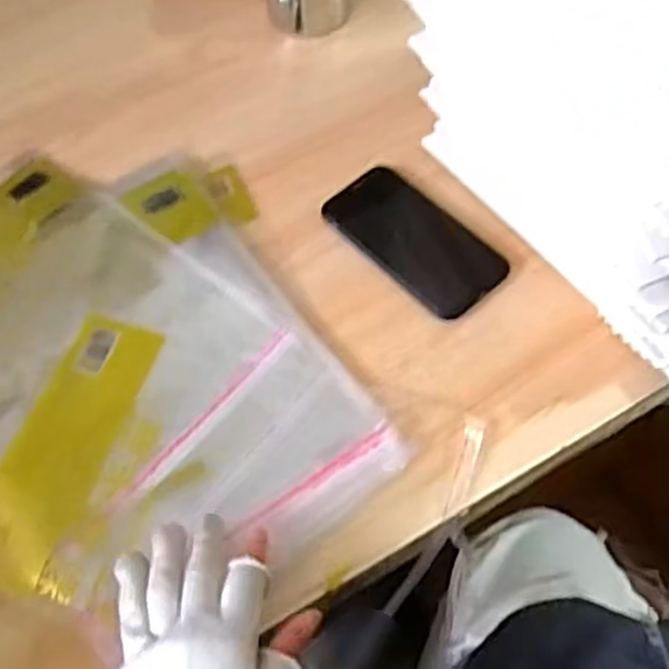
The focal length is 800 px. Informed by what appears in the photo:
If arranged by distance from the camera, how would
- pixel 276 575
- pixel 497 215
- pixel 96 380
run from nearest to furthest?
pixel 276 575
pixel 96 380
pixel 497 215

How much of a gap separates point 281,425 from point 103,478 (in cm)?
13.1

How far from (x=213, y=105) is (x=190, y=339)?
0.772ft

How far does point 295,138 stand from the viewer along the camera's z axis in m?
0.714

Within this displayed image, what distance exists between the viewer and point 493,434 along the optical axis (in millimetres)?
575

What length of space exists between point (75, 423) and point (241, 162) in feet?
0.884

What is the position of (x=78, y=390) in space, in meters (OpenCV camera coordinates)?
(-0.190, 0.041, 0.585)

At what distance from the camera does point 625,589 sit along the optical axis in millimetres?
643

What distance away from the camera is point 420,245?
0.777 meters

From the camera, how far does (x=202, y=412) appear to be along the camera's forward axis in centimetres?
58.2

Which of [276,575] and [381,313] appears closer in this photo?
[276,575]

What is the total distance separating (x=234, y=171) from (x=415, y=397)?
0.259m

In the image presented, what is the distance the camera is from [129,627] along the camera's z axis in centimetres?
45.8

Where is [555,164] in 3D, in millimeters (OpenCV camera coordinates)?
(168, -131, 626)

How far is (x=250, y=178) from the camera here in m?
0.690

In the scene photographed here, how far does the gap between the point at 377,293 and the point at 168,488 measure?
0.702ft

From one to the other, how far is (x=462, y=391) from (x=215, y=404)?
0.594 ft

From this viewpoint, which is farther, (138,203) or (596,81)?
(138,203)

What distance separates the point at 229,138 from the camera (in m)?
0.706

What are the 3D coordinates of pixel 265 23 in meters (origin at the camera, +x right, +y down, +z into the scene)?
(-0.068, -0.301, 0.773)

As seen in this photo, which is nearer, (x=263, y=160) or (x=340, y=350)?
(x=340, y=350)

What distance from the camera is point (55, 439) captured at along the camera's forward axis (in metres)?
0.565

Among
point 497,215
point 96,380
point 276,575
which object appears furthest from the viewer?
point 497,215
